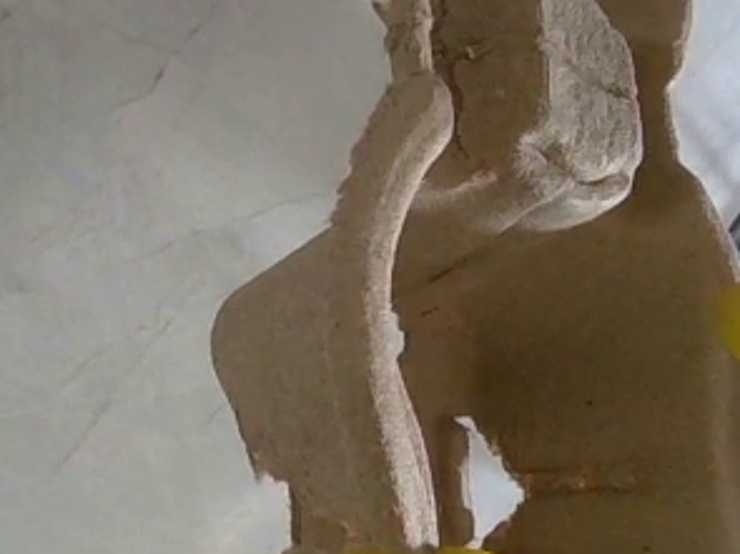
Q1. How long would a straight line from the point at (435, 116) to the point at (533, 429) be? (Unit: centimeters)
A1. 7.8 centimetres.

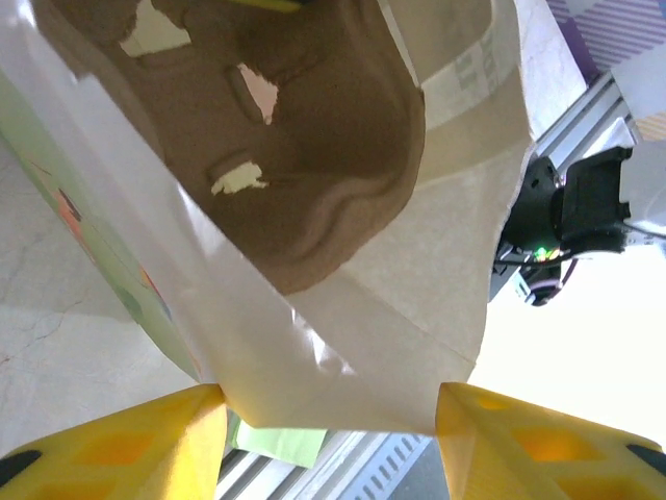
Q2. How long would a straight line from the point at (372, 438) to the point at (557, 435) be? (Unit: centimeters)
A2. 32.1 centimetres.

